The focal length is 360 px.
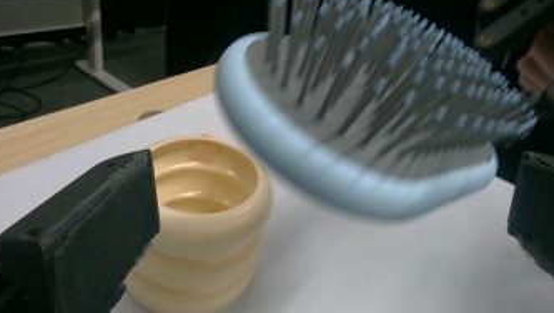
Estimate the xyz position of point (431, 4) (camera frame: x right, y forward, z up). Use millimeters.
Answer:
(516, 1147, 508)

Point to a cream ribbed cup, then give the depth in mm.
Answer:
(200, 223), 217 mm

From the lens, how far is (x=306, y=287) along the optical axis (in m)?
0.309

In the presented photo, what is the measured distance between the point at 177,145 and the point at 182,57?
1.482 metres

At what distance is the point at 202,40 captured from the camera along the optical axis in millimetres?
1610

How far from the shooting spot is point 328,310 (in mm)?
296

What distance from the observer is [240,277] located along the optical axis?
268mm

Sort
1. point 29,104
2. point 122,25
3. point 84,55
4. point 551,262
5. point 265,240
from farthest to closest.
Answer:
point 122,25 → point 84,55 → point 29,104 → point 265,240 → point 551,262

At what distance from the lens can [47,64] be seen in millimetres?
1769

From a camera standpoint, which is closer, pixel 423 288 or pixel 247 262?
pixel 247 262

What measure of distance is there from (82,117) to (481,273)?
0.493 meters

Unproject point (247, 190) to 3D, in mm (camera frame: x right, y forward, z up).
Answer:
(-22, 272, -25)

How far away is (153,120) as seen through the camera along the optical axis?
0.456m

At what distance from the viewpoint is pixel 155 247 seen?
0.736ft

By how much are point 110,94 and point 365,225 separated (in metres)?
1.593

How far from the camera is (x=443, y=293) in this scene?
1.090 ft

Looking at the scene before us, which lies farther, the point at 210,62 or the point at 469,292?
the point at 210,62
